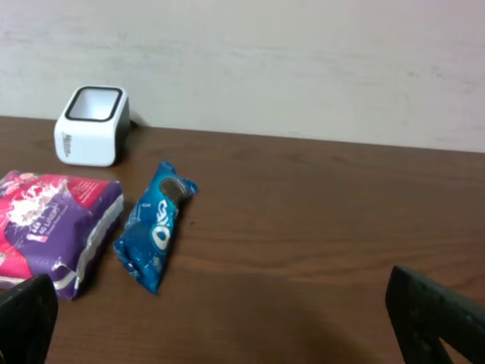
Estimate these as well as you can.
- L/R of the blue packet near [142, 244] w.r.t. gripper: left
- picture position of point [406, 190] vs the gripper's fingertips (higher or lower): higher
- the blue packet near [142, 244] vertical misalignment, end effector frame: 0.106 m down
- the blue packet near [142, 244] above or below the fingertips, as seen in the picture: above
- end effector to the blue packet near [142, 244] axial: 0.177 m
